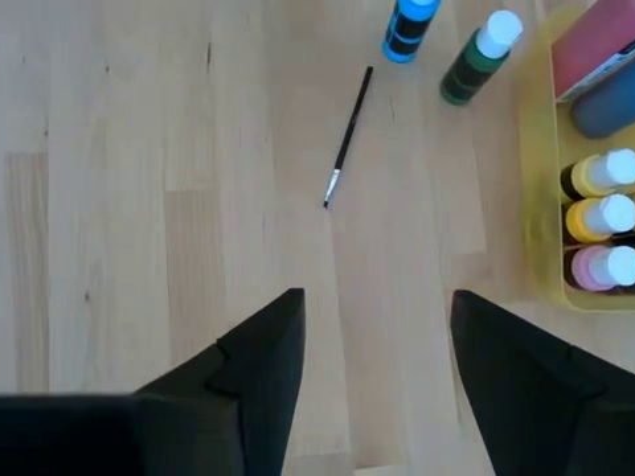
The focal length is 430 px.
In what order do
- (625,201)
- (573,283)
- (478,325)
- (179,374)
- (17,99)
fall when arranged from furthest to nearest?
(17,99) > (573,283) > (625,201) > (478,325) > (179,374)

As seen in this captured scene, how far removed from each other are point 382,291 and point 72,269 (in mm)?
259

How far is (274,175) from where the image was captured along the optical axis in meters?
0.382

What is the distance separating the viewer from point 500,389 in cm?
7.8

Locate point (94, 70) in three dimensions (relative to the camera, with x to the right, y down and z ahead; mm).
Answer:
(-195, -147, 387)

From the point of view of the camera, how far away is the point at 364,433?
14.03 inches

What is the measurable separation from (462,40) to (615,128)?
16.4 centimetres

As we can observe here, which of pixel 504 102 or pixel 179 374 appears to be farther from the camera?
pixel 504 102

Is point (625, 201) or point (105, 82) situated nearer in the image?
point (625, 201)

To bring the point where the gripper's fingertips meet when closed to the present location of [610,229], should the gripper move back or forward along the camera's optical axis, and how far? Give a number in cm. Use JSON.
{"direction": "forward", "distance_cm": 18.0}

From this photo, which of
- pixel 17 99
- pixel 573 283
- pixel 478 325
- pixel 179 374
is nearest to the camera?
pixel 179 374

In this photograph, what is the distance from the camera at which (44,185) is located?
37.2 centimetres

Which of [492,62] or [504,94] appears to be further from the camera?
[504,94]

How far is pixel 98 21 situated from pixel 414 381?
0.422m

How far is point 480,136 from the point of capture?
395 millimetres

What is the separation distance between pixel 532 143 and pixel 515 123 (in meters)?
0.039

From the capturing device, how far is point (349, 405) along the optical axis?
35.9cm

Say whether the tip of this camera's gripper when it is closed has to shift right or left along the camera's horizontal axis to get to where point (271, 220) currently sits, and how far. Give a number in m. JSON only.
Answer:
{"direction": "left", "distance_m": 0.056}

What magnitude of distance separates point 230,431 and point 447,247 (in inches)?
13.72

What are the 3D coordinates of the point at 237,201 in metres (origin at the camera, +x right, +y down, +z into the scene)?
(-0.068, -0.031, 0.377)

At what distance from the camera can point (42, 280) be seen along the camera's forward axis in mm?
362

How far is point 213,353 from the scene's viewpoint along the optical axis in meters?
0.072

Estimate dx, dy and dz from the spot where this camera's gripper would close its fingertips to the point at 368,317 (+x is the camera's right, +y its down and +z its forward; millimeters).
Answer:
(27, 51, 261)

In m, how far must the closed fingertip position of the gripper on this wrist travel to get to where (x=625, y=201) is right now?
0.272

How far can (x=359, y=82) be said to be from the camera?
397 millimetres

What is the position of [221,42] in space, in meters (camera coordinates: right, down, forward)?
(-0.087, -0.177, 0.395)

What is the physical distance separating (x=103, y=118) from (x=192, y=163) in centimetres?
8.6
